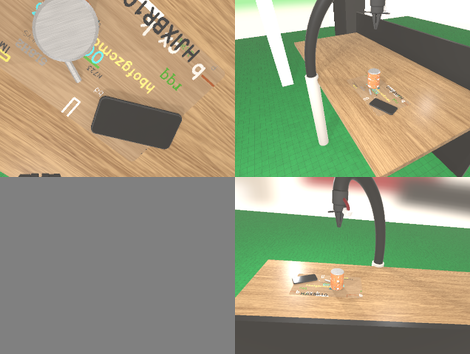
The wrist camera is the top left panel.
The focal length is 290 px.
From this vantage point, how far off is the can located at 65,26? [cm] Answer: Around 31.3 centimetres
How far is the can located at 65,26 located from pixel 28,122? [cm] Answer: Around 21.7 centimetres
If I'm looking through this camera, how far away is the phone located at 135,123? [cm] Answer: Around 48.4 centimetres
